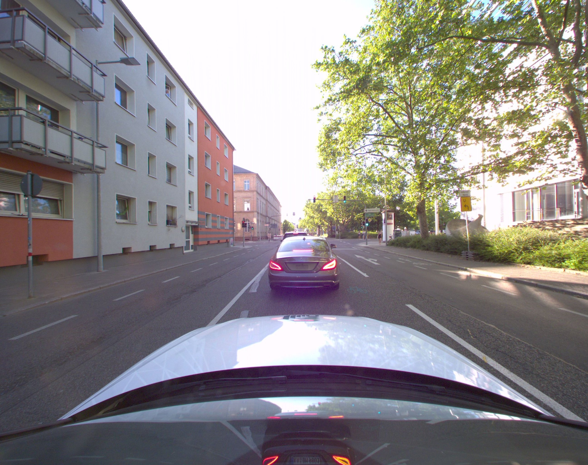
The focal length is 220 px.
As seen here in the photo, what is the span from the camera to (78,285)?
6896 millimetres

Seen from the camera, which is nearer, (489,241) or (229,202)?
(489,241)

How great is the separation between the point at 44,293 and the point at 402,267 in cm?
1211

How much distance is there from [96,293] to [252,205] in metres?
39.2

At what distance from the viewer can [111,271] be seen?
30.5 feet

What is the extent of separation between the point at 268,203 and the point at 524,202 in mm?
48126

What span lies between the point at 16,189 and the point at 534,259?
701 inches

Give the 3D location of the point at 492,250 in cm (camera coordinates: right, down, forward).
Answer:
(880, 85, 996)

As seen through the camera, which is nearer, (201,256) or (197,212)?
(201,256)

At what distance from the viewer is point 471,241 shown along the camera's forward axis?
37.5 ft

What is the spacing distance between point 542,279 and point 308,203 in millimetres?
64718

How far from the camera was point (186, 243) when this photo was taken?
1620 centimetres

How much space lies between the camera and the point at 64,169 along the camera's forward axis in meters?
7.94

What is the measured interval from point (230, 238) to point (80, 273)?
57.3 ft

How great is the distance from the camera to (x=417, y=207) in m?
17.1

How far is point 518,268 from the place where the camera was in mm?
8257

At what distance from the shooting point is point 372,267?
377 inches

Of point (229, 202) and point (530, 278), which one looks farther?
point (229, 202)

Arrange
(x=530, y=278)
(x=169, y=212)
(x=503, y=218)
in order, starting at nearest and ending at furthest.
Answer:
(x=530, y=278) < (x=169, y=212) < (x=503, y=218)

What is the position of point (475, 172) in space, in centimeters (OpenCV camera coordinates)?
(1208, -393, 1499)

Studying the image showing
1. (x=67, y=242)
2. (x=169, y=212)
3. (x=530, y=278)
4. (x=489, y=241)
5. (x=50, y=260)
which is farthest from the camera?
(x=169, y=212)

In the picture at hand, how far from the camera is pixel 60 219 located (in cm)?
777

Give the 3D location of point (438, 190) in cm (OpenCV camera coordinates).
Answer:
(1184, -337, 1858)
